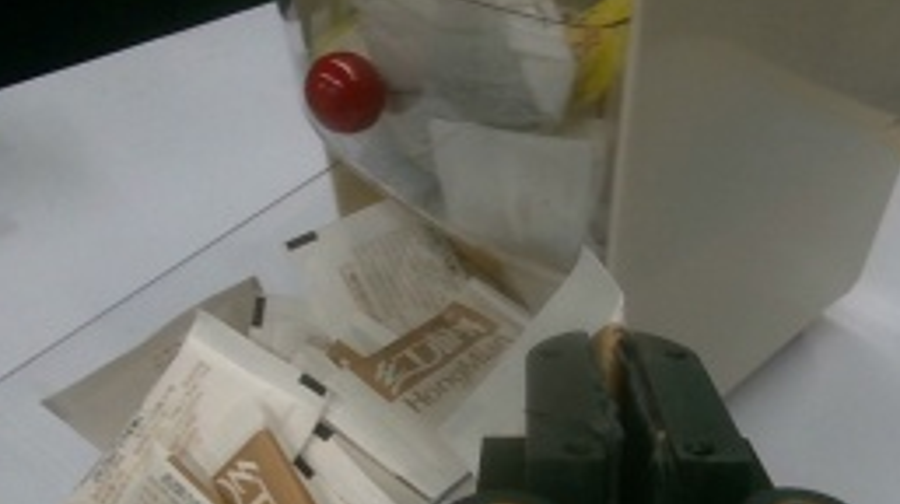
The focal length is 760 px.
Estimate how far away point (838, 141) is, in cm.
21.1
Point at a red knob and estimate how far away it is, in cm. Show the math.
Position in the image: (341, 85)
Endpoints: (306, 92), (383, 92)
Apparent span = 383 - 306 = 77 px
Actual span ≈ 1.6 cm
Distance from the camera = focal length · actual span / apparent span = 760 · 1.6 / 77 = 15.8 cm
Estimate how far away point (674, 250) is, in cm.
17.6
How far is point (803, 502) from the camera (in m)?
0.072
